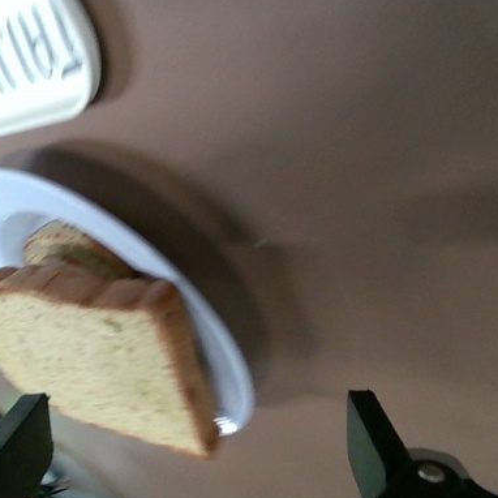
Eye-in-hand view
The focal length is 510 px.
What three-part shift, in the hand's frame, reaches the plate at (x=0, y=206)? (in centimetres) Count right and down and forward as positive.
Answer: [-12.2, -5.0, 13.3]
